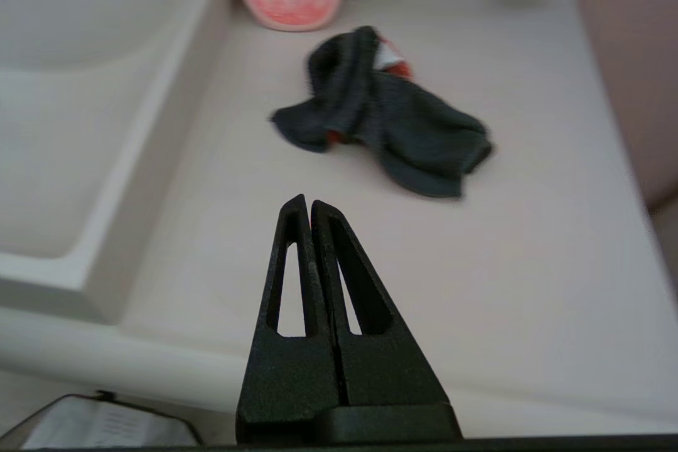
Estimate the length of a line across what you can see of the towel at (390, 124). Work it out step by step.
Physical size: about 16.7 cm
Endpoints: (306, 68), (466, 175)
Size in pixels = sqrt((466 - 306)^2 + (175 - 68)^2) = 192 px
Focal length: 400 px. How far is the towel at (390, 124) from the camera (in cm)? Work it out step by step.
Distance from the camera = focal length * physical size / size in pixels = 400 * 16.7 / 192 = 34.8 cm
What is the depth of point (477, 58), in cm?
40.5
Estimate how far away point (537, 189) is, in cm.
32.2
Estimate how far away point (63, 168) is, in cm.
39.5
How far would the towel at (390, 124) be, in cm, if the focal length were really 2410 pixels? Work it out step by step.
Distance from the camera = focal length * physical size / size in pixels = 2410 * 16.7 / 192 = 209.6 cm
